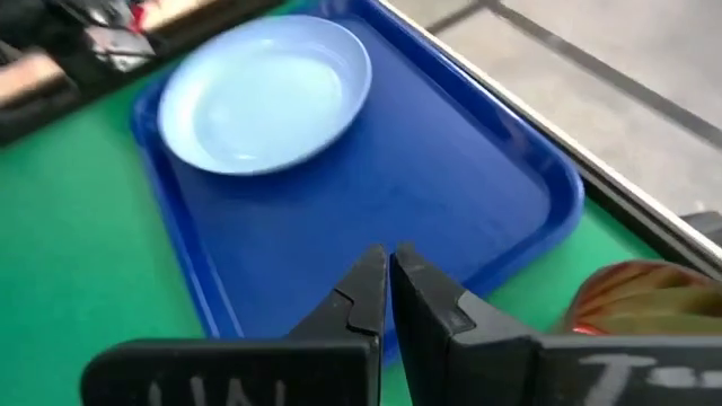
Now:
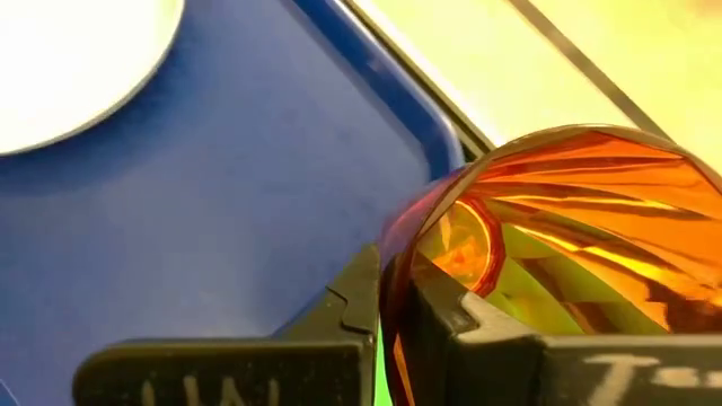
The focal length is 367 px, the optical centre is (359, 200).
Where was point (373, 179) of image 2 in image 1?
[500, 201]
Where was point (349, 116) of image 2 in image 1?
[479, 156]
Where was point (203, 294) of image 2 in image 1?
hidden
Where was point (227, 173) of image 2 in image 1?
[387, 192]
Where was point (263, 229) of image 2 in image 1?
[411, 232]
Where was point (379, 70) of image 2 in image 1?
[504, 122]
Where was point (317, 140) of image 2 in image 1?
[454, 172]
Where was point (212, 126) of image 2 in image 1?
[379, 162]
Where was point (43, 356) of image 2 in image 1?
[258, 303]
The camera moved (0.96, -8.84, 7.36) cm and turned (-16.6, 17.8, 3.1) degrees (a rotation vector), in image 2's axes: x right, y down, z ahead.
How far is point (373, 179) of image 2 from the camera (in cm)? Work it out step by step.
Match in image 1: (500, 201)
Lens distortion: small
Corrected for the turn = (500, 201) rotated by (16.6, -17.8, -3.1) degrees = (379, 90)
Parallax in y = 90 - 179 = -89 px
Pixels from centre = 90 - 200 = -110 px
Depth = (focal length * move down - pixels from centre * move ahead) / parallax = (367 * (-8.84) - (-110) * 7.36) / (-89) = (-3244.28 - (-809.6)) / (-89) = -2434.68 / (-89) = 27.4 cm
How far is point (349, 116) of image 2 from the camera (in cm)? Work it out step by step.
Match in image 1: (479, 156)
Lens distortion: small
Corrected for the turn = (479, 156) rotated by (16.6, -17.8, -3.1) degrees = (359, 42)
Parallax in y = 42 - 116 = -74 px
Pixels from centre = 42 - 200 = -158 px
Depth = (focal length * move down - pixels from centre * move ahead) / parallax = (367 * (-8.84) - (-158) * 7.36) / (-74) = (-3244.28 - (-1162.88)) / (-74) = -2081.4 / (-74) = 28.1 cm
